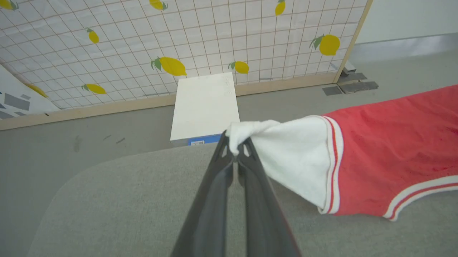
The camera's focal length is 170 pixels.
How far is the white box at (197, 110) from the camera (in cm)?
59.1
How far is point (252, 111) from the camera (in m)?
0.782
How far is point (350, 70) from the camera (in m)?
0.754
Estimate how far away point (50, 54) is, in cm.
57.4
